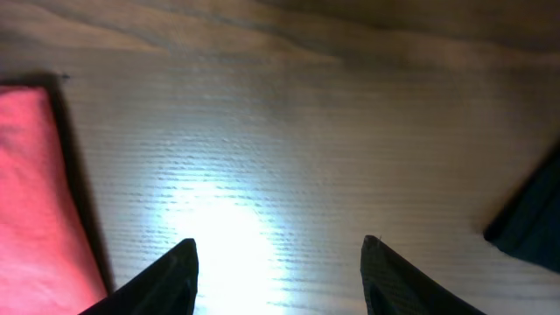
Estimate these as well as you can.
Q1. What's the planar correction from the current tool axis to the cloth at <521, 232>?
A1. Right: 6.5 inches, down: 2.2 inches.

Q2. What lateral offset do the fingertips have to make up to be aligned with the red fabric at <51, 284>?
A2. Left: 6.1 inches.

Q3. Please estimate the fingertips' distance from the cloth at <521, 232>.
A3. 7.6 inches.

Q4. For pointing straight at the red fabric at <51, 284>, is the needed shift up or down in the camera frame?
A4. Down.

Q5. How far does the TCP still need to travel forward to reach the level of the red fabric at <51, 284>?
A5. 2.6 inches.

